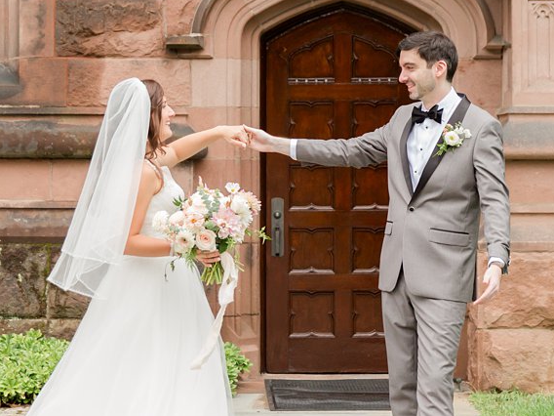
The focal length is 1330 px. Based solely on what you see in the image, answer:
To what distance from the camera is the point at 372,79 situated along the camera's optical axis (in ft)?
32.2

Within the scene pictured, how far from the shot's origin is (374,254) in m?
9.93

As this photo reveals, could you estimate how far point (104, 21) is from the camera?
949 cm

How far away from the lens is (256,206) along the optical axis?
5997mm

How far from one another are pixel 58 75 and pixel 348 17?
7.12 feet

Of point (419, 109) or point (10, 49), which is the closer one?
point (419, 109)

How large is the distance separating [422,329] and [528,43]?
3.91 meters

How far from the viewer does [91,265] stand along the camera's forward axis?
5.95 metres

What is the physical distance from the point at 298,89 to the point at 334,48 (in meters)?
0.40

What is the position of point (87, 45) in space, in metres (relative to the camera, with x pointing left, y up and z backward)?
(1.35, 1.16, -9.51)

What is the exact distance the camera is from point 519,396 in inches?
342

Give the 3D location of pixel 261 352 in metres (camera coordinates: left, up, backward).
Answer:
(0.11, -1.07, -10.05)

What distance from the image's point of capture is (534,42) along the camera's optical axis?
900cm

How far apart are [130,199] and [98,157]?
35 centimetres

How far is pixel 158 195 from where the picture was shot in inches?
238

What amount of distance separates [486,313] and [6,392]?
317 cm

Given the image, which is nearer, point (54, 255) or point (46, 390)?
point (46, 390)

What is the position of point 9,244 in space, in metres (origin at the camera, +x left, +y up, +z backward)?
(1.88, -0.25, -9.46)

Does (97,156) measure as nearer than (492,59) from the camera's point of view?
Yes

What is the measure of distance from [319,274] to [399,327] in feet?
13.8

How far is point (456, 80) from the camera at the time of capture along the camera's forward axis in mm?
9444
